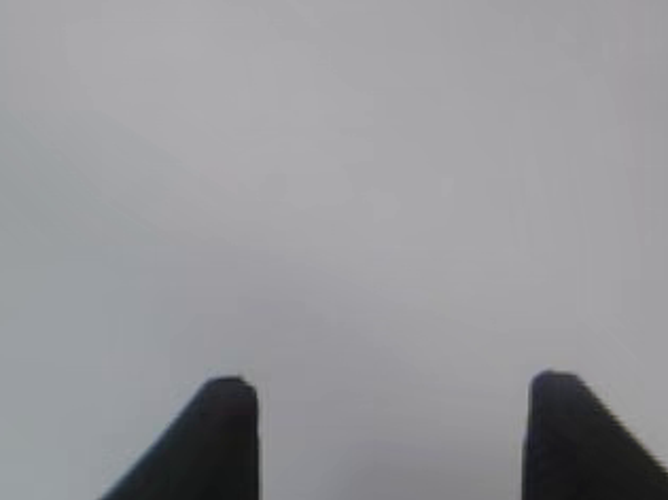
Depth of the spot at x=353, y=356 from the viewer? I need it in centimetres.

Roughly 38.4 cm.

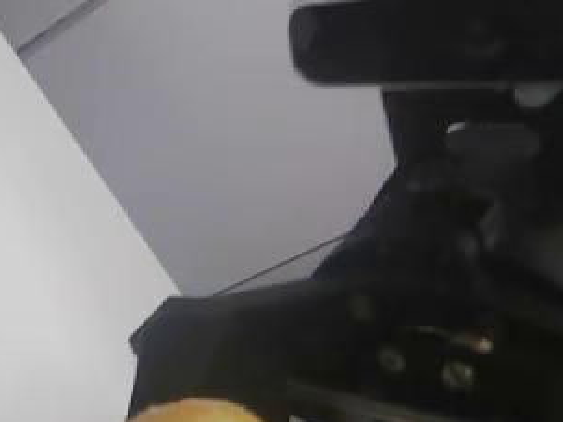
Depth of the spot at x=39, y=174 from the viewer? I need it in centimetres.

Roughly 72.0 cm.

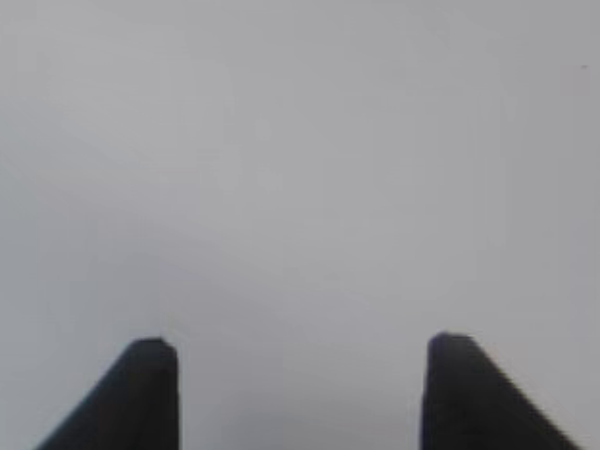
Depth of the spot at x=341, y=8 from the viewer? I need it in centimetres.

Roughly 38.2 cm.

